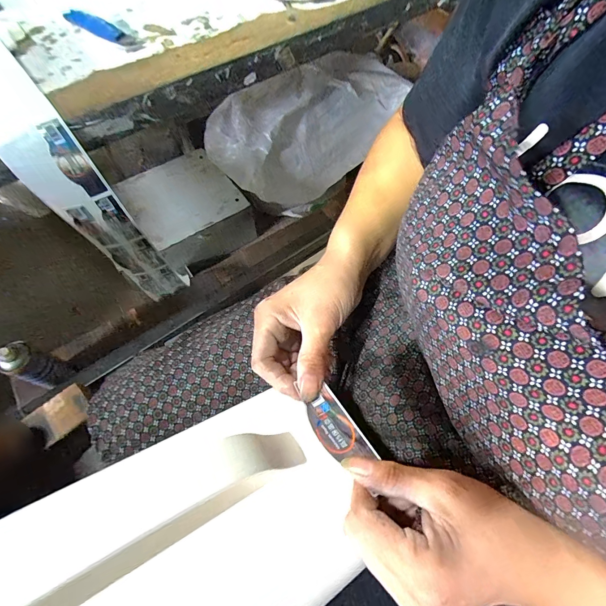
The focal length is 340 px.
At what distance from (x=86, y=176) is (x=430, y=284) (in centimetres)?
40.4

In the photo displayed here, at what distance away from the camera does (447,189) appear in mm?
215

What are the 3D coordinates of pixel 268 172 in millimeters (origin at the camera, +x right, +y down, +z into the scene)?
(-73, -279, 710)

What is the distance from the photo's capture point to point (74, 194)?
39.8 cm

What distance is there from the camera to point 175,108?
16.52 inches

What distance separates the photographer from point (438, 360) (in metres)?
0.23

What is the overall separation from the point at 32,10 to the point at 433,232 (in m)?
0.77

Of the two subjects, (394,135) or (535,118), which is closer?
(535,118)

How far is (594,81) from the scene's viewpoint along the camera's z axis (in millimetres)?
151

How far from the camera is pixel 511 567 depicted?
176 mm

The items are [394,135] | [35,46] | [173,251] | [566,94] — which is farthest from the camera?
[173,251]

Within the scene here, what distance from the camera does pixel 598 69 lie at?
149 mm

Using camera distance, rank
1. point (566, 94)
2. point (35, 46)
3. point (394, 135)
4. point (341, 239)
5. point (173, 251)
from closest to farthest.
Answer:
point (566, 94), point (341, 239), point (394, 135), point (35, 46), point (173, 251)

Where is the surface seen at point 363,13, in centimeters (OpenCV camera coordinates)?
(8.8, -42.4, 48.1)

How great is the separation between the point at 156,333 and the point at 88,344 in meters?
0.21

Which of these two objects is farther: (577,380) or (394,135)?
(394,135)

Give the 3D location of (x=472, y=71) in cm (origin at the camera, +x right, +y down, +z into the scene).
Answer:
(11.6, -15.8, 22.3)

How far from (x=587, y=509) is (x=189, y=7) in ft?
2.99

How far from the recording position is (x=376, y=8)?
1.605 feet

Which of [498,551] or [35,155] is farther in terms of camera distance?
[35,155]

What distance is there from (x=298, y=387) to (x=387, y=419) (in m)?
0.09

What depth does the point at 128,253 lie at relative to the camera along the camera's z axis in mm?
521

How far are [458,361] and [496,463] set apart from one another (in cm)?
6.9
